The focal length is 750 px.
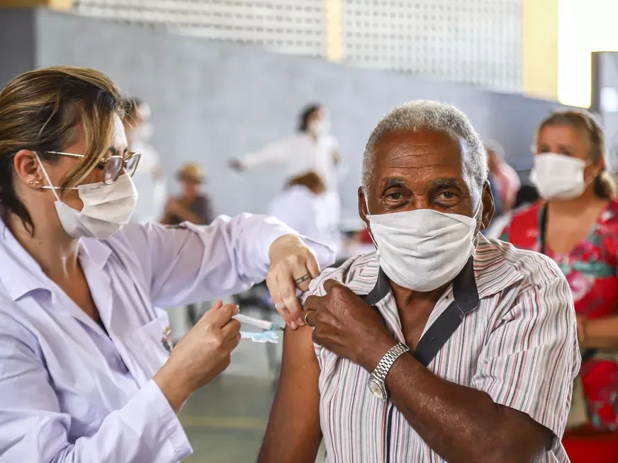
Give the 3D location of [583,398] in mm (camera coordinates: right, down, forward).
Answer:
(813, 496, 2234)

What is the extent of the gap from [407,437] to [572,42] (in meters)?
8.00

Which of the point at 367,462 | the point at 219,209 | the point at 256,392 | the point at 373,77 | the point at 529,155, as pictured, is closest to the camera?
the point at 367,462

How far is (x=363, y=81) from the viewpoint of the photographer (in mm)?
11691

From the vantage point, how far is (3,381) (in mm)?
1447

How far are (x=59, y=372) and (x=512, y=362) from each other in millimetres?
920

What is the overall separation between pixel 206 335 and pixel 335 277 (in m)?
0.29

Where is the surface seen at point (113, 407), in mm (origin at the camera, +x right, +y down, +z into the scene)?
(-435, 391, 1672)

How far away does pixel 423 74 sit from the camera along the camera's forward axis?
14305 mm

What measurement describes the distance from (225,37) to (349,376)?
34.6 feet

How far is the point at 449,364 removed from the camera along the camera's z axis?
1.35 metres

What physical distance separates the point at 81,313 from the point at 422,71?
13.2 m

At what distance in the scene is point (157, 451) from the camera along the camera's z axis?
154 centimetres

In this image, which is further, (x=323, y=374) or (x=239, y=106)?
(x=239, y=106)

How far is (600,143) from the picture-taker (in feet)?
8.93

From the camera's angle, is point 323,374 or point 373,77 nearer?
point 323,374

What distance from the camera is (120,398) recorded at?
5.58 ft

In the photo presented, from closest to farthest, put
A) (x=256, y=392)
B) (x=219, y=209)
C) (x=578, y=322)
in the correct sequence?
(x=578, y=322) → (x=256, y=392) → (x=219, y=209)

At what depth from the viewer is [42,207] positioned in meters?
1.72

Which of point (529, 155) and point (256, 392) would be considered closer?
point (256, 392)

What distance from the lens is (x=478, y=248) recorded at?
151 cm

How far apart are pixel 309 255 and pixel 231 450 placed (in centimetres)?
263

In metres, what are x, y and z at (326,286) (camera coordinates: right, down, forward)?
(0.03, 0.11, 1.48)
